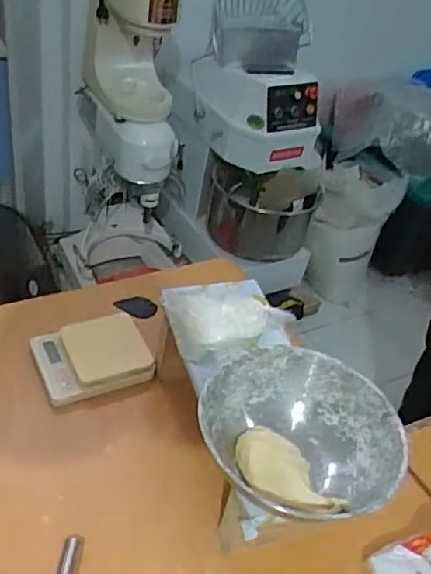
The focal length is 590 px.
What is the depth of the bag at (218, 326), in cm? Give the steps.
Edge pixels: (177, 348), (290, 315)
Physical size: about 17.3 cm
Apparent size = sqrt((290 - 177)^2 + (348 - 315)^2) = 118 px
Distance from the camera = focal length * physical size / apparent size = 590 * 17.3 / 118 = 86.5 cm
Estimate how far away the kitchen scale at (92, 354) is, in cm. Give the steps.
Edge pixels: (39, 372), (145, 341)
Physical size: about 18.0 cm
Apparent size = sqrt((145 - 39)^2 + (372 - 341)^2) = 110 px
Distance from the camera = focal length * physical size / apparent size = 590 * 18.0 / 110 = 96.5 cm
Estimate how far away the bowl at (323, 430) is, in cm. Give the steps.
Edge pixels: (200, 432), (405, 432)
Physical size: about 23.5 cm
Apparent size = 405 - 200 = 205 px
Distance from the camera = focal length * physical size / apparent size = 590 * 23.5 / 205 = 67.6 cm
